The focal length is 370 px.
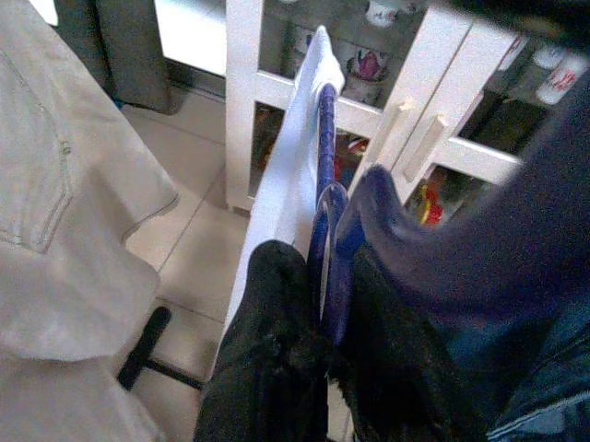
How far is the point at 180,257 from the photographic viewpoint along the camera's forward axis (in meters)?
0.97

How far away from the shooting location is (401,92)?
58.7cm

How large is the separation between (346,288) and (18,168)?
27.3 centimetres

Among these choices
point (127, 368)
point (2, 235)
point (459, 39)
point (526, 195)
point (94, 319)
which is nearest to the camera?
point (526, 195)

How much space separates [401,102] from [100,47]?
2.651 ft

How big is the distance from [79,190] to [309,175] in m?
0.26

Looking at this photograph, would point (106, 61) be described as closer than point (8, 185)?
No

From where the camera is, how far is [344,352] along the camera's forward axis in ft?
0.23

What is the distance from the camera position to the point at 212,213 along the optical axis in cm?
106.1

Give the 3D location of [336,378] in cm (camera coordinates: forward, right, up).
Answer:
(6.6, 0.7, -2.9)

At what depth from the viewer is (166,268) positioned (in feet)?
3.12

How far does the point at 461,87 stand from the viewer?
21.58 inches

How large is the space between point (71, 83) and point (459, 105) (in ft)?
1.69

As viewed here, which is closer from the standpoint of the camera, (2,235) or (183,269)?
(2,235)

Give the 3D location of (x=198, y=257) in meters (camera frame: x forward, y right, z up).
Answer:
(0.980, -0.252, -0.108)

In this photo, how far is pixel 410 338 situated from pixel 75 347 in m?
0.33

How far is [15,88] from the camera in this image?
0.27m

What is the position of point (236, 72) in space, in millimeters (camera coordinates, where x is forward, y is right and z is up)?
(662, -104, 256)

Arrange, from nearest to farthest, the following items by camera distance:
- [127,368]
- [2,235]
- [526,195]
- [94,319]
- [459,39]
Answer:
1. [526,195]
2. [2,235]
3. [94,319]
4. [459,39]
5. [127,368]

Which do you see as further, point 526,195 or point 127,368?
point 127,368

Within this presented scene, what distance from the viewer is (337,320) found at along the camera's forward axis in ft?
0.23

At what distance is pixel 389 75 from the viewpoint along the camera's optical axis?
629 mm

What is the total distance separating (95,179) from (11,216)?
0.13 meters
